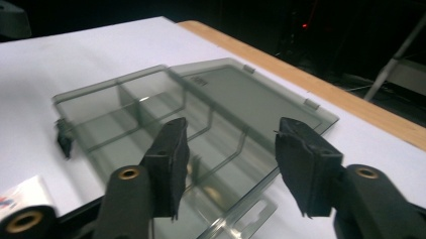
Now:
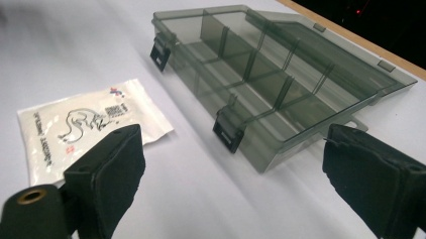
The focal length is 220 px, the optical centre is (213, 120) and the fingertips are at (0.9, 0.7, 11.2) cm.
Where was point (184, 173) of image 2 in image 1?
out of view
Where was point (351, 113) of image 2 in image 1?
[260, 190]
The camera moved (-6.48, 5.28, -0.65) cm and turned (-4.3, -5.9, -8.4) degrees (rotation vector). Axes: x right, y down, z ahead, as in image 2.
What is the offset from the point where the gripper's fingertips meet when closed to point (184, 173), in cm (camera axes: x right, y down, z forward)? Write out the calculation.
In image 1: out of view, so can't triangulate
Depth ≈ 15.8 cm
Right of the camera = (x - centre x) * depth / focal length = (184 - 213) * 15.8 / 220 = -2.1 cm
Down from the camera = (y - centre y) * depth / focal length = (173 - 120) * 15.8 / 220 = 3.8 cm
Offset = (right, down, depth) - fingertips = (-2.1, 3.8, 15.8) - (0.9, 0.7, 11.2) = (-3.0, 3.1, 4.6) cm
Would closing now pinch that exact spot? no
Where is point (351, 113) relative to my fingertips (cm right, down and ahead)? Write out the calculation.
In image 1: (260, 190)
Lens distortion: small
Without the rotation = (260, 190) rotated by (4.3, 5.9, 8.4) degrees = (273, 181)
Disparity in x = 273 - 351 = -78 px
Pixels from centre = 273 - 213 = 60 px
Depth = (focal length * move right - pixels from centre * move ahead) / disparity = (220 * (-6.48) - 60 * (-0.65)) / (-78) = (-1425.6 - (-39)) / (-78) = -1386.6 / (-78) = 17.8 cm
Right of the camera = (x - centre x) * depth / focal length = (351 - 213) * 17.8 / 220 = 11.2 cm
Down from the camera = (y - centre y) * depth / focal length = (113 - 120) * 17.8 / 220 = -0.6 cm
Offset = (right, down, depth) - fingertips = (11.2, -0.6, 17.8) - (0.9, 0.7, 11.2) = (10.3, -1.3, 6.6) cm
Would closing now pinch that exact spot? no
